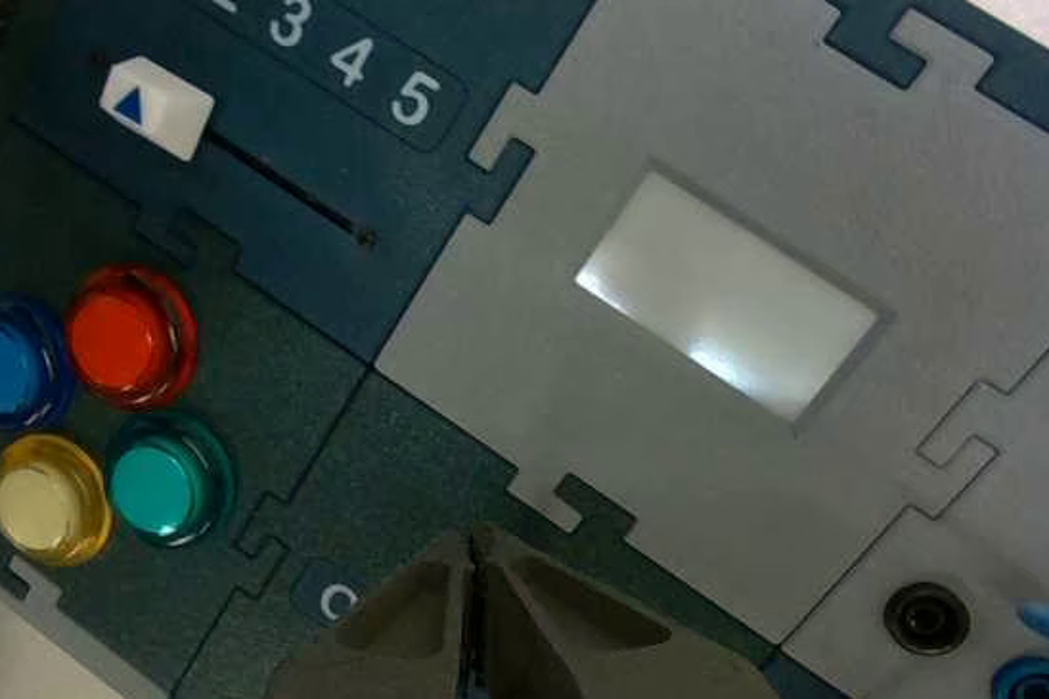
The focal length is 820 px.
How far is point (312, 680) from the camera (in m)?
0.080
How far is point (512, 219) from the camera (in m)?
0.158
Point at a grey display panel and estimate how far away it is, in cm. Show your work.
Location: (724, 295)
Edge pixels: (596, 487), (935, 23)
Apparent size = √((935 − 596)² + (487 − 23)²) = 575 px
True size ≈ 9.9 cm
Depth = focal length × true size ÷ apparent size = 820 × 9.9 ÷ 575 = 14.1 cm
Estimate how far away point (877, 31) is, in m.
0.136
